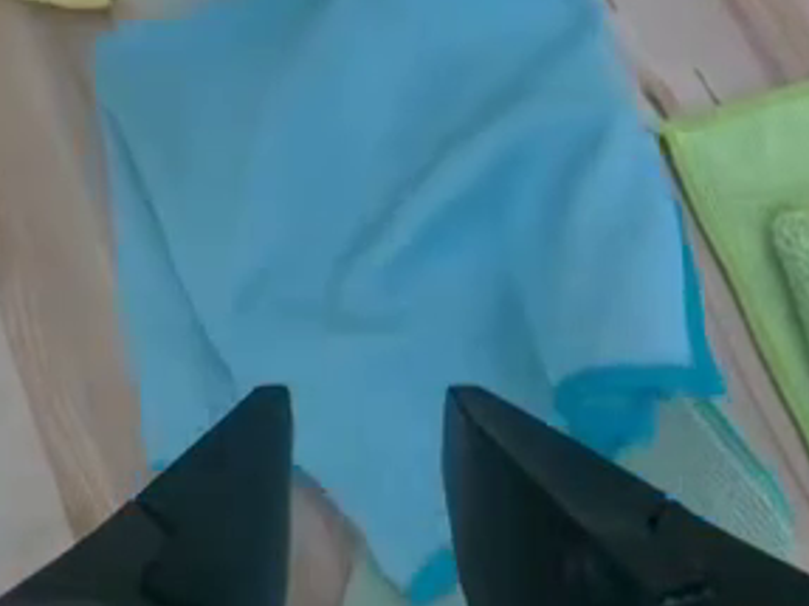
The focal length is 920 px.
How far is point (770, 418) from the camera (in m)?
0.306
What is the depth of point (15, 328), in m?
0.320
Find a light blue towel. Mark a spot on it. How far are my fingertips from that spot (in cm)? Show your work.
Where the fingertips would meet: pixel (366, 421), depth ≈ 10.9 cm
Light blue towel: pixel (398, 229), depth ≈ 30.8 cm
Ahead = object depth - fingertip depth = 30.8 - 10.9 = 19.9 cm
Right of the fingertips ≈ 3.0 cm
Down from the fingertips ≈ -3.0 cm
Total distance = √(ahead² + right² + down²) = √(19.9² + 3.0² + (-3.0)²) = 20.3 cm
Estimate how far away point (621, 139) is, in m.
0.285
